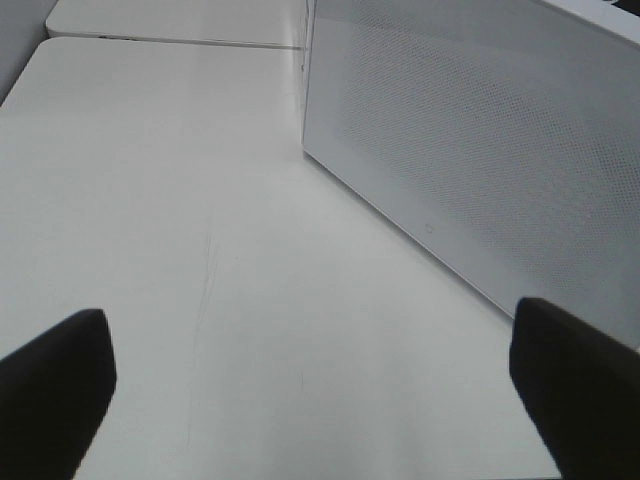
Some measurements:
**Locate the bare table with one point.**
(200, 200)

